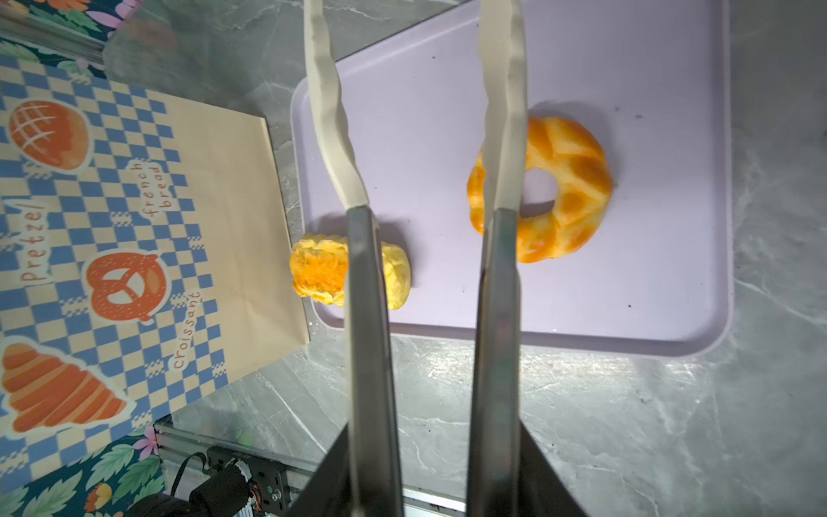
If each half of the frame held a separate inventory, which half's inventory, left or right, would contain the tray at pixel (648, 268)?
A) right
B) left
A

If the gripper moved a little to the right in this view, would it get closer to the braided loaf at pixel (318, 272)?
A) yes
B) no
B

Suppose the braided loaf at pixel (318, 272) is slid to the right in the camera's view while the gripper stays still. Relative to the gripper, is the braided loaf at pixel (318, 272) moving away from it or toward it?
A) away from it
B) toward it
B

